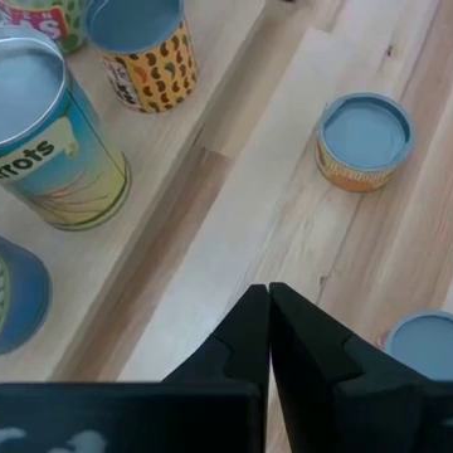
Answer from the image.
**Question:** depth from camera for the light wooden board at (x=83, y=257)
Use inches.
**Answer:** ~10.0 inches

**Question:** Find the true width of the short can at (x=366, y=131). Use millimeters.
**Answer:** ~63 millimeters

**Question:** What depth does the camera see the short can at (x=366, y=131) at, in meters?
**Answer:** ~0.291 meters

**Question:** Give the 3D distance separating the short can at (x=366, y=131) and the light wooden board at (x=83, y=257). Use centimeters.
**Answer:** ~21.2 centimeters

